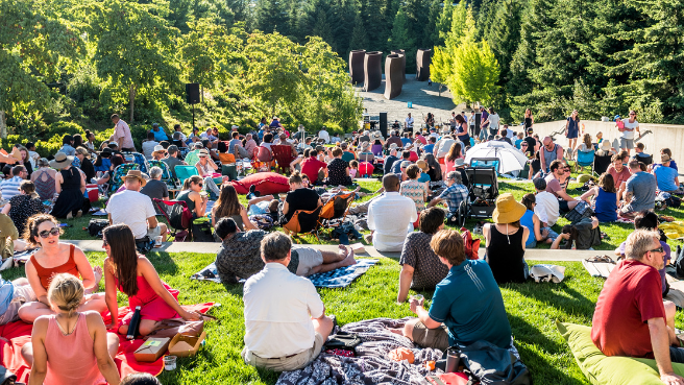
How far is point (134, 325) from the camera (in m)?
5.918
